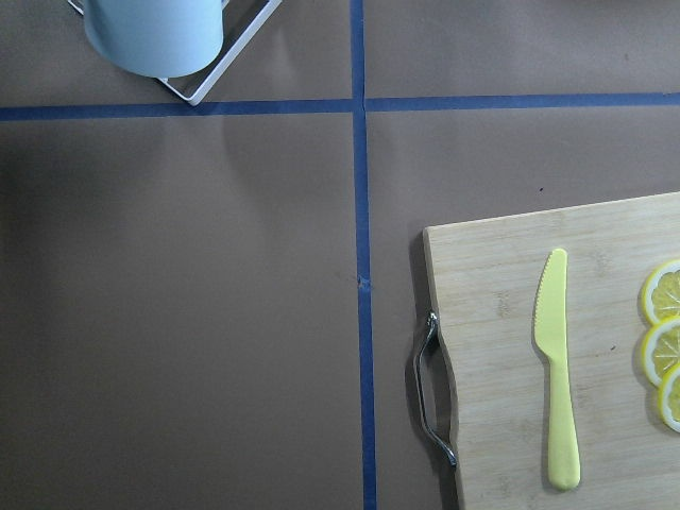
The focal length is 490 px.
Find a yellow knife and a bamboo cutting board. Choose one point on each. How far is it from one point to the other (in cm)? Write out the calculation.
Yellow knife: at (550, 298), depth ≈ 35.7 cm
Bamboo cutting board: at (485, 262), depth ≈ 35.7 cm
Gap across the image ≈ 5.4 cm
Depth gap = 35.7 − 35.7 = 0.0 cm
Distance = √(gap across the image² + depth gap²) = √(5.4² + 0.0²) = 5.4 cm
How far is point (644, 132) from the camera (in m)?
0.37
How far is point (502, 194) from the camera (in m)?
0.37
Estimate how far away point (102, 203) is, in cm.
36.4
